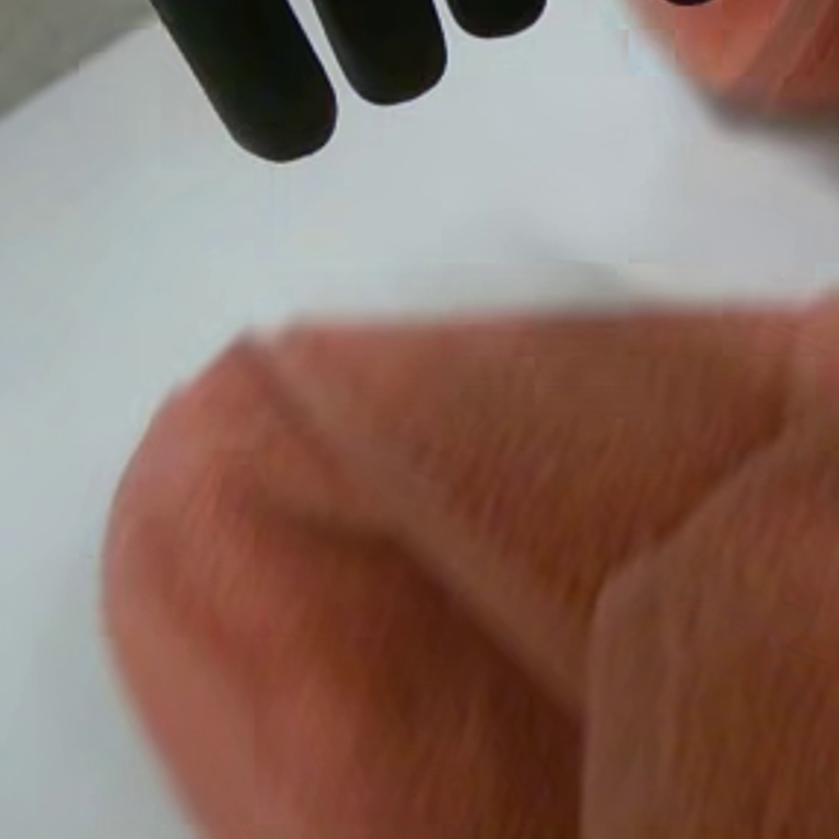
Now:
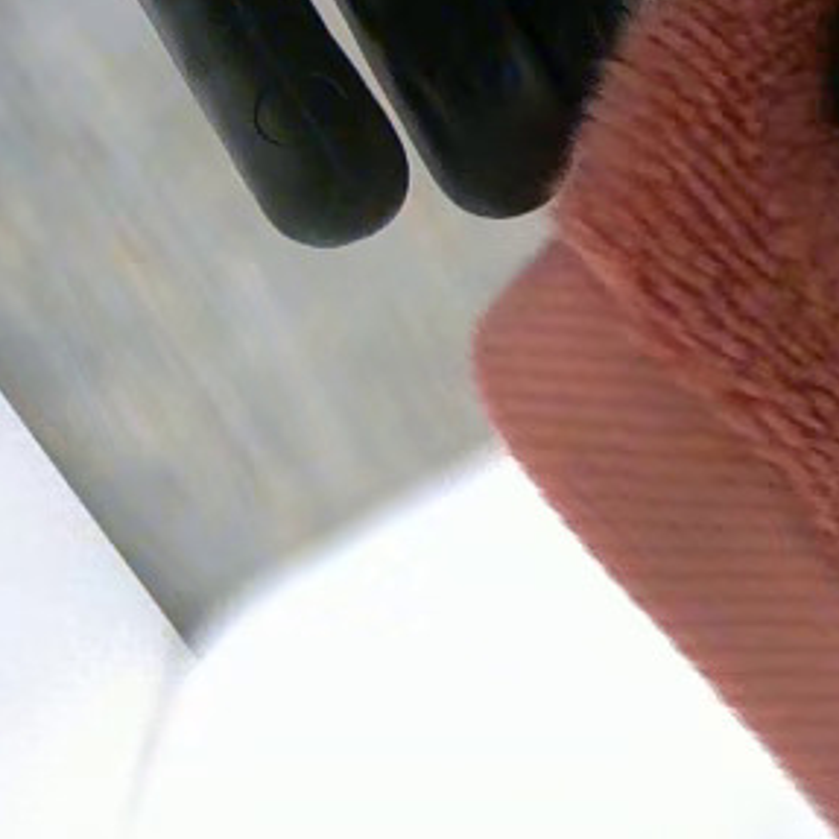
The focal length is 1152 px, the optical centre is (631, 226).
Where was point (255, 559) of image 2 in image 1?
out of view
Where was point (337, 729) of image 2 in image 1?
out of view
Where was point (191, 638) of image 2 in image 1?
out of view
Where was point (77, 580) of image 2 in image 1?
out of view
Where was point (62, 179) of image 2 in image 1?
out of view
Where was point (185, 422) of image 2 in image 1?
out of view
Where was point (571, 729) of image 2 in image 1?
out of view
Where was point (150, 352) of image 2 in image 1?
out of view
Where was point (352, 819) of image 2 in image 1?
out of view
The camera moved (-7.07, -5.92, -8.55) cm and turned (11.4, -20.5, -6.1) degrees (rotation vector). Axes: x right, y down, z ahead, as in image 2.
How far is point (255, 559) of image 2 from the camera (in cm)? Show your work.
Match in image 1: out of view, so can't triangulate
Depth ≈ 70.8 cm
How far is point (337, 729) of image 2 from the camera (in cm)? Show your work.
Match in image 1: out of view, so can't triangulate
Depth ≈ 53.1 cm
